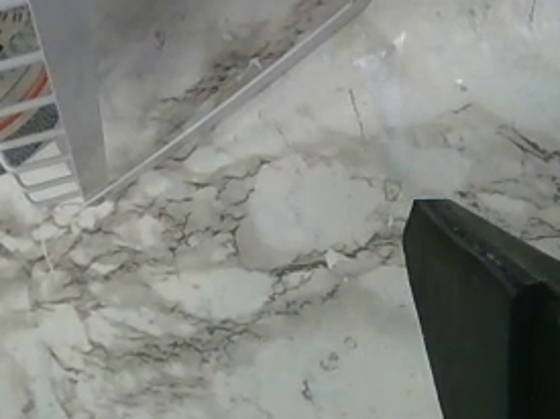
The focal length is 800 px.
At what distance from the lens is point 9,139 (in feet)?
0.949

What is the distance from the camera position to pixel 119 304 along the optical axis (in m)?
0.437

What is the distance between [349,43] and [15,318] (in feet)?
0.952

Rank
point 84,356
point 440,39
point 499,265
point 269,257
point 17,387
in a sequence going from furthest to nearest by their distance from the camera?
point 17,387 > point 84,356 > point 269,257 > point 440,39 > point 499,265

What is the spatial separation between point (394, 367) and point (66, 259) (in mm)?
203

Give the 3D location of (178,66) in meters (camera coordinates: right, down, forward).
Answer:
(-0.049, -0.069, 0.378)

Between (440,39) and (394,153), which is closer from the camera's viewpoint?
(440,39)

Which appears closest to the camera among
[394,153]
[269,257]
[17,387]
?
[394,153]

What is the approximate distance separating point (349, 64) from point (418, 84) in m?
0.031

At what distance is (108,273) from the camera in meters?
0.437

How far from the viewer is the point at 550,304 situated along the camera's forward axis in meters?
0.098

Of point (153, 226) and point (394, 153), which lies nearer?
point (394, 153)

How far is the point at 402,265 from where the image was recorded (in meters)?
0.335

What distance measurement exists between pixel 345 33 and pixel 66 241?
0.214 metres

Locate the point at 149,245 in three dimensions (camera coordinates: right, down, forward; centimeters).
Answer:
(-6.8, 1.8, 41.4)

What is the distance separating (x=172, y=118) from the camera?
0.387 meters

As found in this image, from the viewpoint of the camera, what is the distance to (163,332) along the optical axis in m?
0.422

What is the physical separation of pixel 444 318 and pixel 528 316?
0.033 m

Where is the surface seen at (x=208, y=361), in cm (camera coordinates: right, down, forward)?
(-3.6, 7.4, 40.8)

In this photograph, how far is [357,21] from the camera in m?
0.320

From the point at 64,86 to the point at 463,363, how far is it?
15.3 cm

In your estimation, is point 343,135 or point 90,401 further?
point 90,401

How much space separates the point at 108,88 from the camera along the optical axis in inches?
16.00
